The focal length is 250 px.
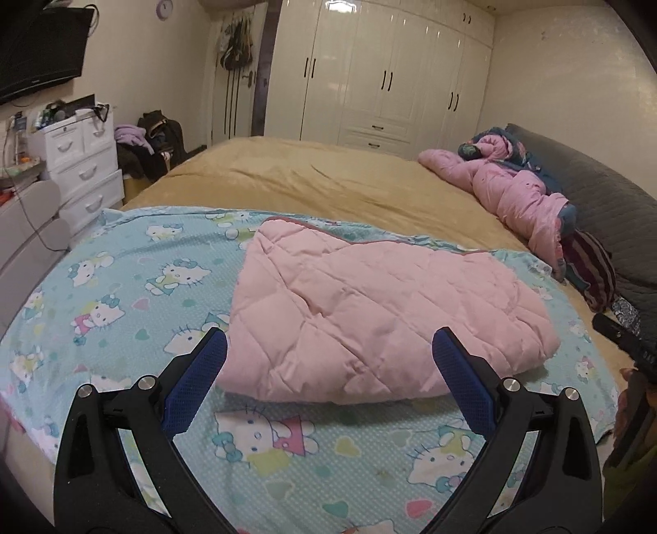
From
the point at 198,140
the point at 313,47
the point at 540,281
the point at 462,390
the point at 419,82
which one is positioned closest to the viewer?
the point at 462,390

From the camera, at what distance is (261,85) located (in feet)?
7.044

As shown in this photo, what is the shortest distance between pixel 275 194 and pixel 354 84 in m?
2.118

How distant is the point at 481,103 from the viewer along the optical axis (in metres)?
2.123

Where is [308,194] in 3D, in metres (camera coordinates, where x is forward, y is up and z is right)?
(0.792, 0.216, -0.064)

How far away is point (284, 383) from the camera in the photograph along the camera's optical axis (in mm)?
231

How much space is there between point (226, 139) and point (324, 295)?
317.9 cm

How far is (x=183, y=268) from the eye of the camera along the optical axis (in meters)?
0.428

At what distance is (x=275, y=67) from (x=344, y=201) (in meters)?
2.184

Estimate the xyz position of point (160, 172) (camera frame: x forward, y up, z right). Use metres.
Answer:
(1.372, 0.607, -1.141)

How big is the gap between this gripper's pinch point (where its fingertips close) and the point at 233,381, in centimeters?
15.9

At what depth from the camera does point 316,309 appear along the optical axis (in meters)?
0.305

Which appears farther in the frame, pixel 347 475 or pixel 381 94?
pixel 381 94

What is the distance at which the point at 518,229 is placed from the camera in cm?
87.8

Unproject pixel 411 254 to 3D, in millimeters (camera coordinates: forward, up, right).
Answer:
(424, 12, 144)

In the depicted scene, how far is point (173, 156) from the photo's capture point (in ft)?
5.366

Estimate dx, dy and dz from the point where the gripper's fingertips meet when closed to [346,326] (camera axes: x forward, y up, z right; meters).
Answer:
(0.146, -0.038, 0.021)

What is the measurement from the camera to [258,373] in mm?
228

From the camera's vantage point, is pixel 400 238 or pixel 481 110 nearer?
pixel 400 238

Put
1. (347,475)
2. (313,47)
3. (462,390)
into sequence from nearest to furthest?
(462,390), (347,475), (313,47)

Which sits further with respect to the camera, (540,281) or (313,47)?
(313,47)

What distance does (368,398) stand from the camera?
0.825ft

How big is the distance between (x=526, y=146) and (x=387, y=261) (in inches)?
78.33

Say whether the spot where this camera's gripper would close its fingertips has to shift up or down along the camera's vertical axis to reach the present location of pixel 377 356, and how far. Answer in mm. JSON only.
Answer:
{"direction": "down", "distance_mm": 67}

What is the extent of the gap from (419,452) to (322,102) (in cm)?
272.1

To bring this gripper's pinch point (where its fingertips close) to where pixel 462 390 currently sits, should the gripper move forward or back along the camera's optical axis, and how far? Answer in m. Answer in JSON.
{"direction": "back", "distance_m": 0.052}

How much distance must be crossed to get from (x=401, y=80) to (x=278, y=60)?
1275 millimetres
